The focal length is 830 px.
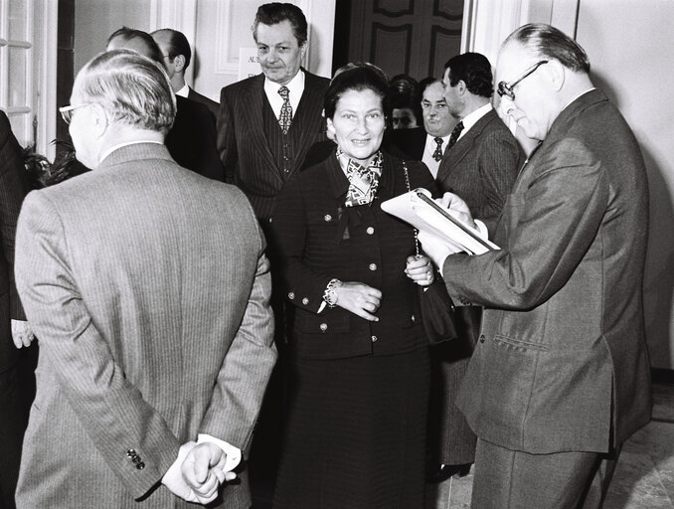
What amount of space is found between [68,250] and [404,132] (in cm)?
357

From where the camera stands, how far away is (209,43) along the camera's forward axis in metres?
5.92

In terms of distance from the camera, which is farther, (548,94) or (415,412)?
(415,412)

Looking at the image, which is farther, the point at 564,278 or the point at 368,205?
the point at 368,205

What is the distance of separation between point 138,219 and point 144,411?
1.30 feet

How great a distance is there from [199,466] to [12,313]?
1.37 meters

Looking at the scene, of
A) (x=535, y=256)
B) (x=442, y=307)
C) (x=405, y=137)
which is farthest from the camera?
(x=405, y=137)

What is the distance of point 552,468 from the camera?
215 cm

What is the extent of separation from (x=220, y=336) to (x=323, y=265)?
0.98 m

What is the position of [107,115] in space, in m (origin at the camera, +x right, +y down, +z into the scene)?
(-0.47, -0.29, 1.72)

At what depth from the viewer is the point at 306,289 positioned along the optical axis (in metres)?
2.72

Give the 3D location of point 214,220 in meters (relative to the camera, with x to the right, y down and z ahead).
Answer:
(-0.26, -0.07, 1.77)

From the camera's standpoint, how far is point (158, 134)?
1.78m

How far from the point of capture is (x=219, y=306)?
5.92 ft

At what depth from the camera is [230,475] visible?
1.85 metres

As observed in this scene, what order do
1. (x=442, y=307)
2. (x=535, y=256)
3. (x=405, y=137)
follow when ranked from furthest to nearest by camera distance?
1. (x=405, y=137)
2. (x=442, y=307)
3. (x=535, y=256)

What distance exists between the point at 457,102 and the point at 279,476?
2089mm

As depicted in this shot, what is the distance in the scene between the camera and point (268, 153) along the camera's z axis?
426 cm

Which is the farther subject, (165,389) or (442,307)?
(442,307)

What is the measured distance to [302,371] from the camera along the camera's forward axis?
2.83m

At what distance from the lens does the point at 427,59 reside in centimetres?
777

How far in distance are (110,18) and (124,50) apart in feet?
14.3

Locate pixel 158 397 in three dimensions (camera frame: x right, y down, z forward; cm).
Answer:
(-38, 30, 176)
